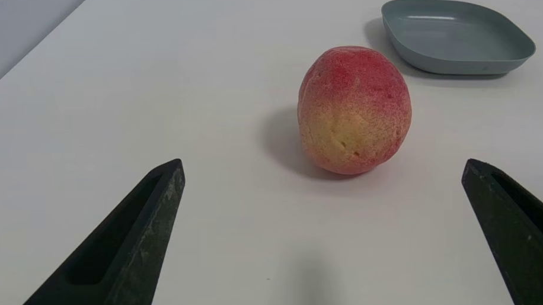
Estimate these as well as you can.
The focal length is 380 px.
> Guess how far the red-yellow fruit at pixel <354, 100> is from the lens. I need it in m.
0.208
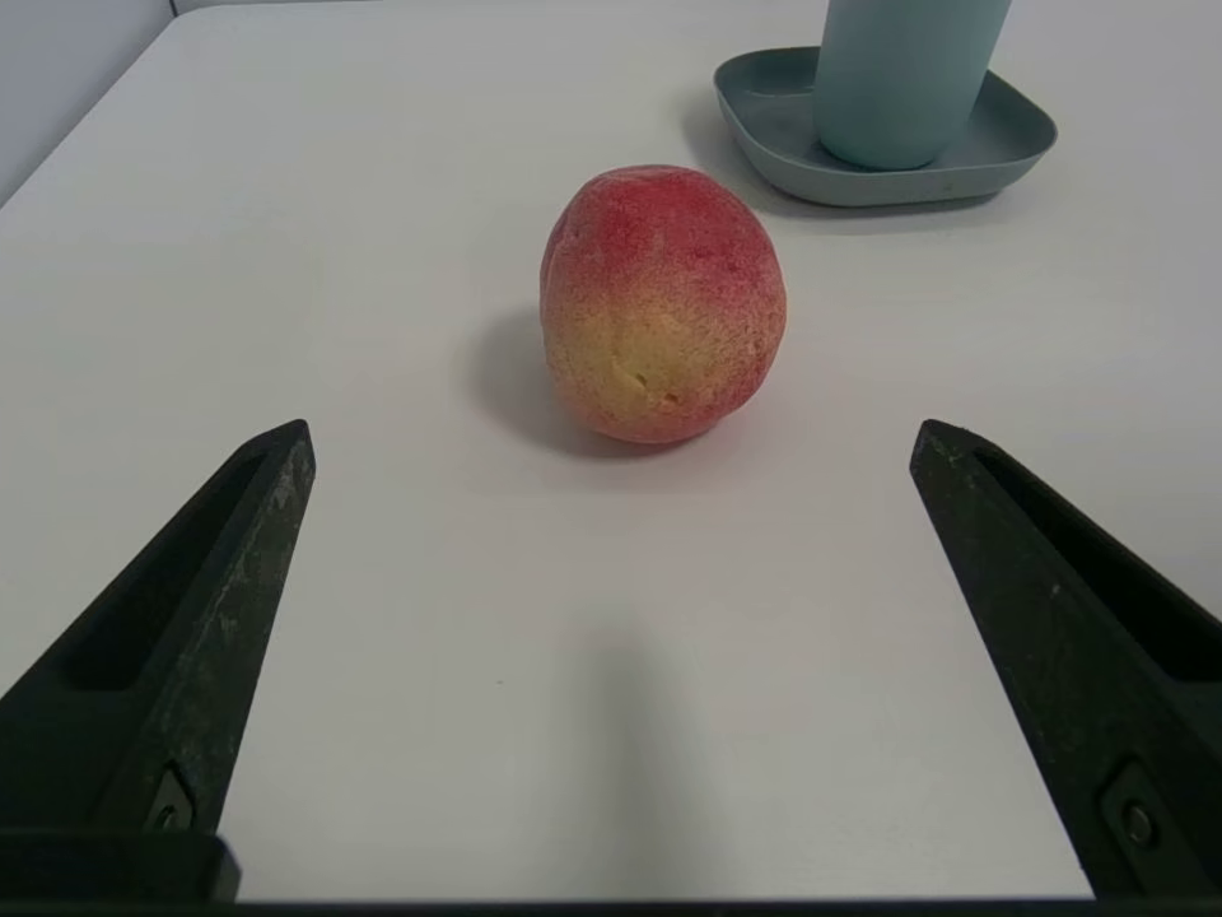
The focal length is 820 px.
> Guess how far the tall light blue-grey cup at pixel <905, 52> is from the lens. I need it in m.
0.316
